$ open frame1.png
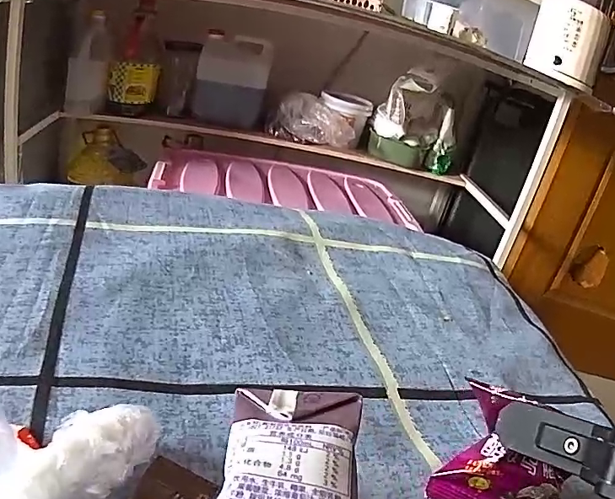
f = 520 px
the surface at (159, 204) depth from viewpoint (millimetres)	378
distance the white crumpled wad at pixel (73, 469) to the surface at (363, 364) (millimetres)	162
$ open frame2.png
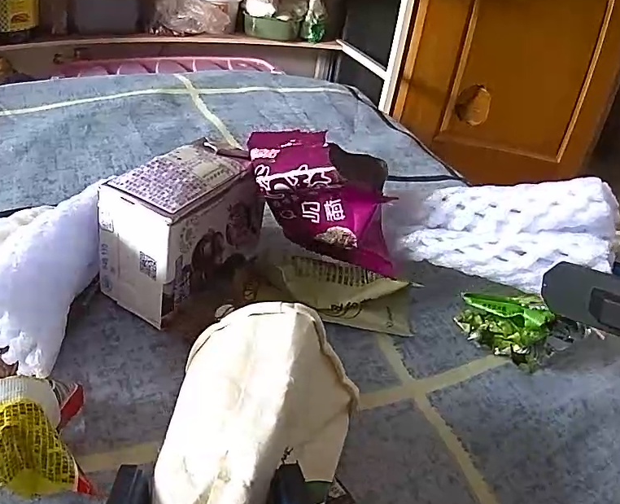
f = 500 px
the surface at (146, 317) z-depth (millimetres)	185
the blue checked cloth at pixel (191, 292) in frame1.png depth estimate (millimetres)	292
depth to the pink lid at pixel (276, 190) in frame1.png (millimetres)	1043
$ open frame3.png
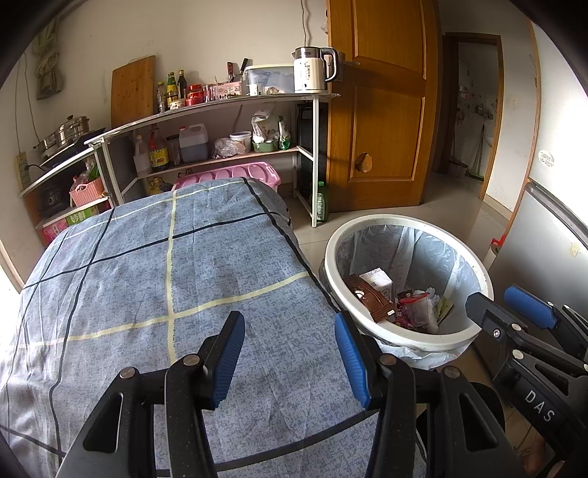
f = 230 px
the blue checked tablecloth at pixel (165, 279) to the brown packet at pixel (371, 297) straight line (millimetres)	233
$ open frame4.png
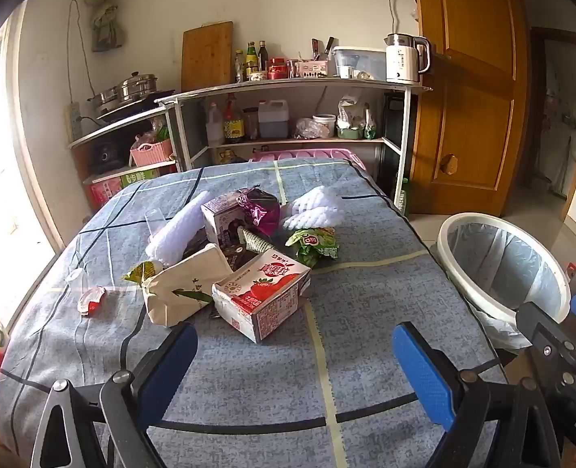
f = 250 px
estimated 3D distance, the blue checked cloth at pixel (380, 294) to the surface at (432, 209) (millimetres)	1315
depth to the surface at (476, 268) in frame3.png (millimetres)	247
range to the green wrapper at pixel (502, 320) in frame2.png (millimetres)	209
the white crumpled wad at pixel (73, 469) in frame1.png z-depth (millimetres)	140
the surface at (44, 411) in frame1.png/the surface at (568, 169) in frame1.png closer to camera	surface at (44, 411) in frame1.png
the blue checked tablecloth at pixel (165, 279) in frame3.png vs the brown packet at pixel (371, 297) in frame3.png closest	brown packet
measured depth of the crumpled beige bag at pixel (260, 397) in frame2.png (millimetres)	106
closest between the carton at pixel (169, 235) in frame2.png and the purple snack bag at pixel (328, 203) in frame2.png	carton
